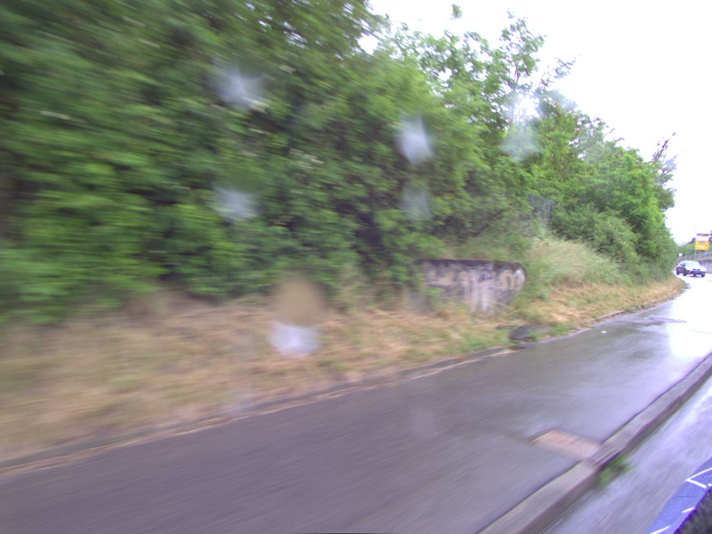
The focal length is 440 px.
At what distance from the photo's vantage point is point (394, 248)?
287 inches

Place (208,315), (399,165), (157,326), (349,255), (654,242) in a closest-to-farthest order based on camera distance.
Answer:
(157,326)
(208,315)
(349,255)
(399,165)
(654,242)

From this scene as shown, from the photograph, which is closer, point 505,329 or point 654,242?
point 505,329

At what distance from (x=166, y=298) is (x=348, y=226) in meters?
2.56

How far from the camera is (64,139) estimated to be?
3.50 meters

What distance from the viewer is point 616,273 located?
14.7 meters

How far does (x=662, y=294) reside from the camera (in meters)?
15.2

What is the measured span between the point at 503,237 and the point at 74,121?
8.80m

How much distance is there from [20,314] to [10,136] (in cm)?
138

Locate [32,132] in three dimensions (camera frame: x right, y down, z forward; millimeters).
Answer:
(-2560, -1021, 3430)

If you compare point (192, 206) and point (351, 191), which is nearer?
point (192, 206)

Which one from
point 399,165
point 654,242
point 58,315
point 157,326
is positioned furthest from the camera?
point 654,242

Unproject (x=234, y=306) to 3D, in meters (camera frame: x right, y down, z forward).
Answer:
(-1.34, 0.42, 4.85)

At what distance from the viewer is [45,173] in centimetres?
356

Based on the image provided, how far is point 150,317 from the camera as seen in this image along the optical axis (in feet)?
13.8

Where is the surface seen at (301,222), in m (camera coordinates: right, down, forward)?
(-0.73, -0.57, 5.81)

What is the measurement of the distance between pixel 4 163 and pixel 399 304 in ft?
16.6

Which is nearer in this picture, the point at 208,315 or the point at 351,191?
the point at 208,315

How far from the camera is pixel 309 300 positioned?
570 cm

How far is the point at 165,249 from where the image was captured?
4516 mm

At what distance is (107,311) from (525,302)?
804cm

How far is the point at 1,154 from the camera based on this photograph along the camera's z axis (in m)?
3.74

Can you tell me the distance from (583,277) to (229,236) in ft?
36.1
